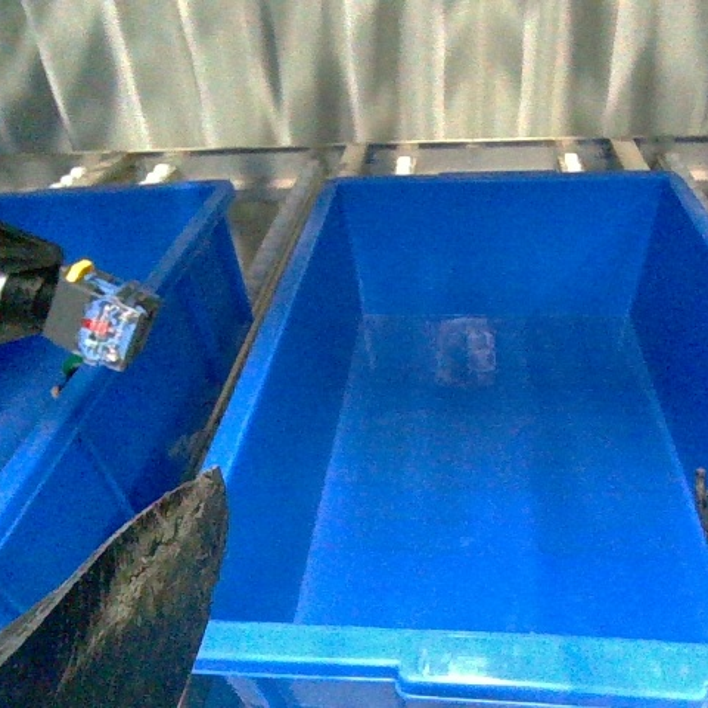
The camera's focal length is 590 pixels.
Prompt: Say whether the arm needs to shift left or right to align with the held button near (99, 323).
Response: Left

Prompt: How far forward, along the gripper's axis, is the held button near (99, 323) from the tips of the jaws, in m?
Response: 0.137 metres

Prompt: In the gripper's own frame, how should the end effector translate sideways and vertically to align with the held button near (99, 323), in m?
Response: 0.136 metres left / 0.036 metres down

